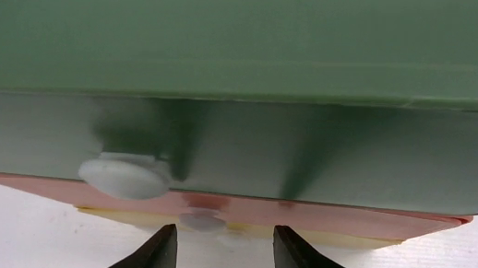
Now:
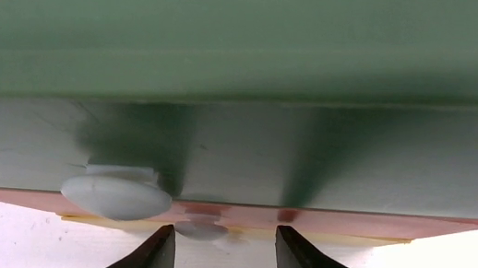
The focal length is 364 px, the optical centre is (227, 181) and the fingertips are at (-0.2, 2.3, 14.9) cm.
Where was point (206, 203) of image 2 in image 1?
[207, 193]
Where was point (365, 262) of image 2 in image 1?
[360, 260]
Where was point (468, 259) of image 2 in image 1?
[459, 260]
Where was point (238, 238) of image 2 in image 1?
[238, 234]
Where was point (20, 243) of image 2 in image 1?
[39, 235]
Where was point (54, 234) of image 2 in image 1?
[71, 227]
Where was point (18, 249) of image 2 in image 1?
[37, 240]
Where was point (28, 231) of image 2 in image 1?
[47, 224]
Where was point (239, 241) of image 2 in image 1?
[239, 237]
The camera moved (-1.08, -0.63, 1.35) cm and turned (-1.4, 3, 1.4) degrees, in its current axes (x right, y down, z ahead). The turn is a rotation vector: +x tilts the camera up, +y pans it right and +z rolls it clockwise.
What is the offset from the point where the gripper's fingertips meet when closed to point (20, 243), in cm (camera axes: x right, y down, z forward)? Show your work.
Same point in image 1: (39, 235)
Lens distortion: small
Without the rotation = (39, 235) rotated by (1.4, -3, -1.4) degrees = (16, 232)
Shift in y = 232 − 243 = -11 px
Pixels from centre = 232 − 181 = 51 px
Depth = (focal length × move down − pixels from centre × move ahead) ÷ shift = (364 × (-0.63) − 51 × 1.35) ÷ (-11) = (-229.32 − 68.85) ÷ (-11) = -298.17 ÷ (-11) = 27.1 cm
Right of the camera ≈ -15.6 cm
Down from the camera ≈ 4.7 cm
From the fingertips = (right, down, depth) − fingertips = (-15.6, 4.7, 27.1) − (-0.2, 2.3, 14.9) = (-15.4, 2.4, 12.2) cm
Between the fingers? no
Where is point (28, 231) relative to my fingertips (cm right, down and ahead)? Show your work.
Same point in image 1: (47, 224)
Lens distortion: small
Without the rotation = (47, 224) rotated by (1.4, -3, -1.4) degrees = (24, 221)
Shift in y = 221 − 231 = -10 px
Pixels from centre = 221 − 181 = 40 px
Depth = (focal length × move down − pixels from centre × move ahead) ÷ shift = (364 × (-0.63) − 40 × 1.35) ÷ (-10) = (-229.32 − 54) ÷ (-10) = -283.32 ÷ (-10) = 28.3 cm
Right of the camera ≈ -15.7 cm
Down from the camera ≈ 4.0 cm
From the fingertips = (right, down, depth) − fingertips = (-15.7, 4.0, 28.3) − (-0.2, 2.3, 14.9) = (-15.5, 1.7, 13.4) cm
Between the fingers? no
